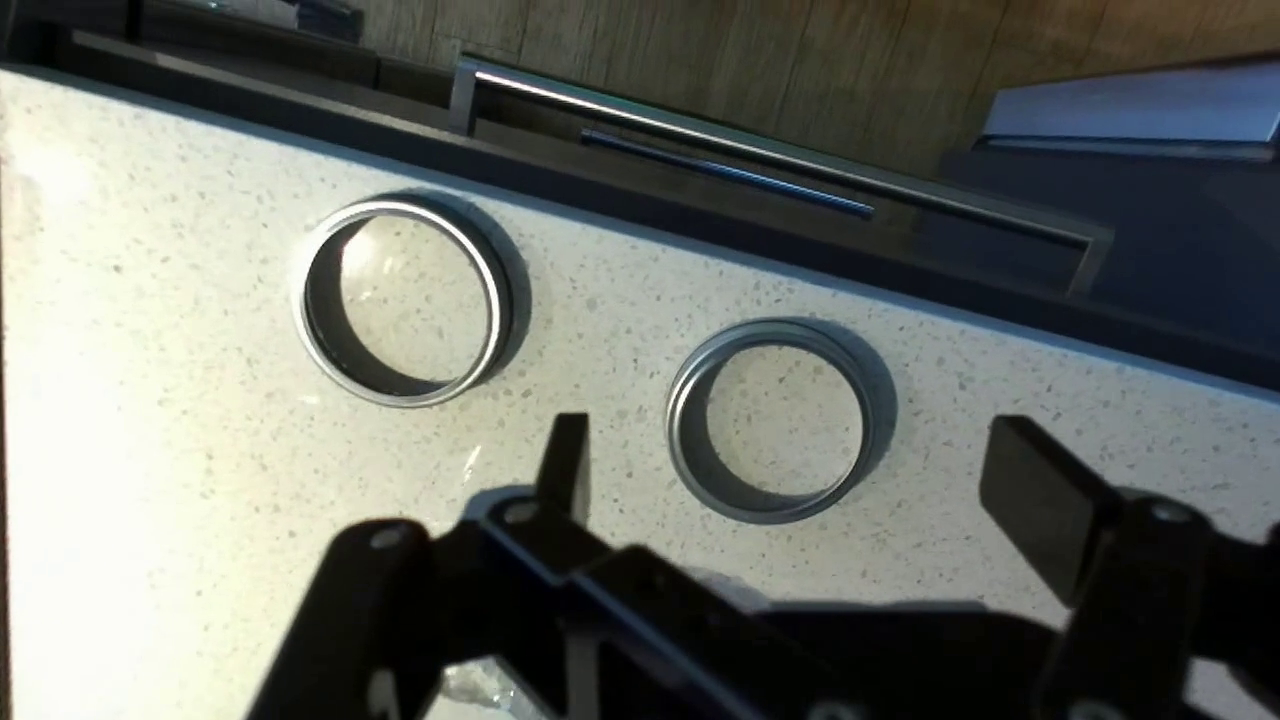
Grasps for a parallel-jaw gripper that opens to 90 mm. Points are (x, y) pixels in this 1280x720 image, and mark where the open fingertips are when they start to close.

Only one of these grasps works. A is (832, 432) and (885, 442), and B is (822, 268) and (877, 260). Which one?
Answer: A

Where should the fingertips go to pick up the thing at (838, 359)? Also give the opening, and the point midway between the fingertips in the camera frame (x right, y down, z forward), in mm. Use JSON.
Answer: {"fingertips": [[646, 450], [723, 430]], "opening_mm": 35, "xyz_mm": [17, 34, 318]}

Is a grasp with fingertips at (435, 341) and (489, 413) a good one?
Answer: Yes

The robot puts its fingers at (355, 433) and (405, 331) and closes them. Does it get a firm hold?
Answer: Yes

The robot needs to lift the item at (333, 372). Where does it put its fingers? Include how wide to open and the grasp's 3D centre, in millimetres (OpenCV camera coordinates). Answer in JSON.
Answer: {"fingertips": [[329, 184], [375, 251]], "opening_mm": 31, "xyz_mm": [-118, -58, 298]}

